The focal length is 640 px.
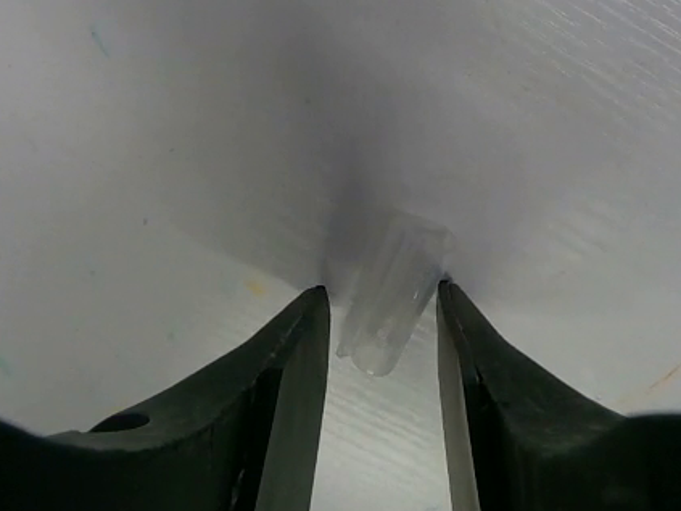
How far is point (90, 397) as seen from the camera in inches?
7.53

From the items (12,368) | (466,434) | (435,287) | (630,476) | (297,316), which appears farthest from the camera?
(12,368)

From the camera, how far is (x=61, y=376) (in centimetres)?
18.9

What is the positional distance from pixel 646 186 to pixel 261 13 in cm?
8.5

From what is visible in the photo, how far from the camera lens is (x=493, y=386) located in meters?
0.086

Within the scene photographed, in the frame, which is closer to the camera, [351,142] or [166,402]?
[166,402]

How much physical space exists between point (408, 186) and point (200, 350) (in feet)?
0.246

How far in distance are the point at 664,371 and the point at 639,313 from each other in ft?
0.064

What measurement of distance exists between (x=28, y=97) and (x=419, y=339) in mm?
104

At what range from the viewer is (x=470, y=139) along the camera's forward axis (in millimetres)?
127

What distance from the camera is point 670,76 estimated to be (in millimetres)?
112

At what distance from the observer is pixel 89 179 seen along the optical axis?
0.150 m

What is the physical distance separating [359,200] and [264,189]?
0.021 meters

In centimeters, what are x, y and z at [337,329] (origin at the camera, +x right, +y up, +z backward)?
(0.0, -1.8, -16.1)

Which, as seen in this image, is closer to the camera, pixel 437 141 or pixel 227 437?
pixel 227 437

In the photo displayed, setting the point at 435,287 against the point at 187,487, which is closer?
the point at 187,487

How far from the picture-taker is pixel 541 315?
0.148 m

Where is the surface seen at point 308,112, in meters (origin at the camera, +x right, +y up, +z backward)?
(-0.006, 0.029, -0.131)

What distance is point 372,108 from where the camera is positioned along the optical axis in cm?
12.8

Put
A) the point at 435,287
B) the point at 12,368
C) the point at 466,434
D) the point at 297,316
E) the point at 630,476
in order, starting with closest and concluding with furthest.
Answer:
the point at 630,476 < the point at 466,434 < the point at 297,316 < the point at 435,287 < the point at 12,368

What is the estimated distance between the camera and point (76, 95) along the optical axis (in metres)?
0.139

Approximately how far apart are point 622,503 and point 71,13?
0.436 feet

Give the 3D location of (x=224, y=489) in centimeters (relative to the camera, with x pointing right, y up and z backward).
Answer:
(-1.2, -2.4, -6.8)
